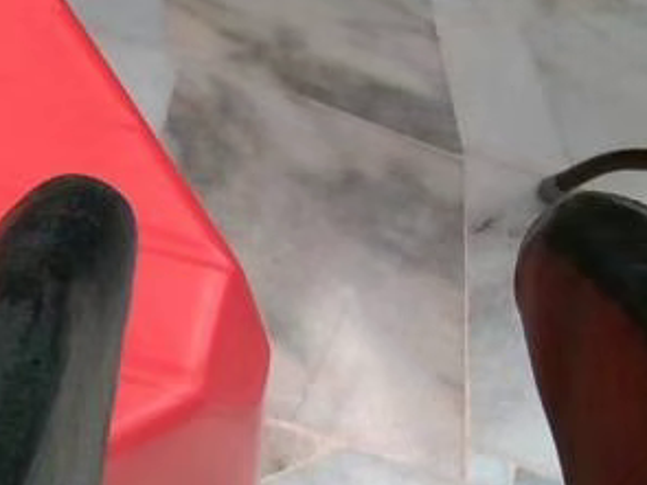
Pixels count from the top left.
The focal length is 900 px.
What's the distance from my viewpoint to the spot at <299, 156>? About 0.91 m.
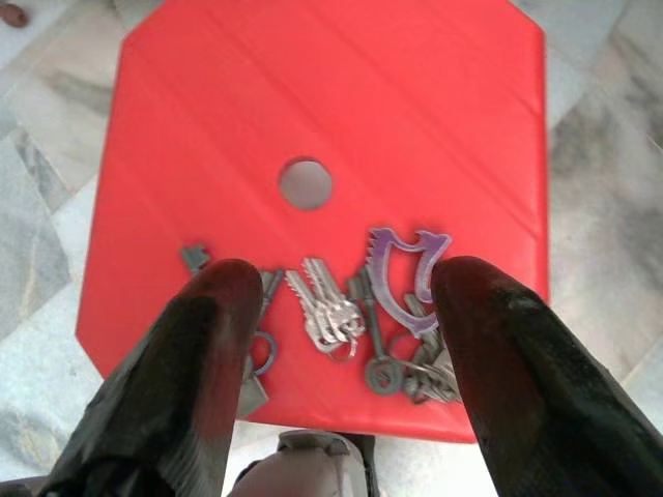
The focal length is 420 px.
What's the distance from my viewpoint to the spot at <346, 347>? About 0.22 m.
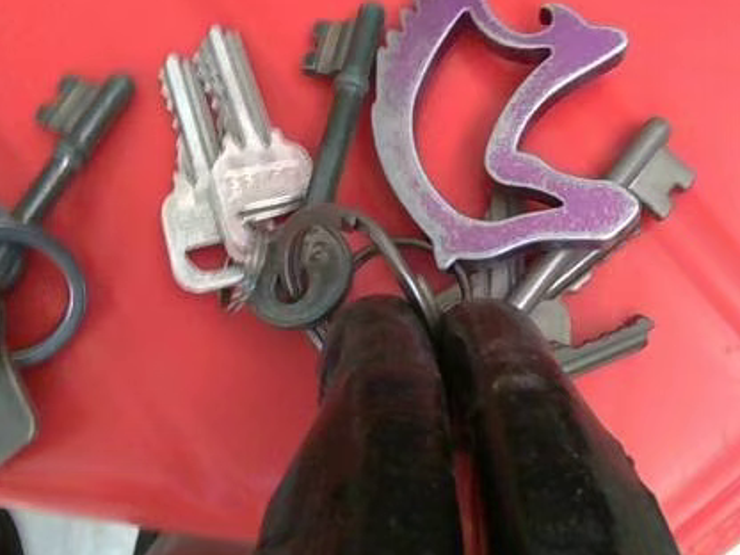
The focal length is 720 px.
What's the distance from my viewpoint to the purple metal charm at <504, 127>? About 0.13 m.
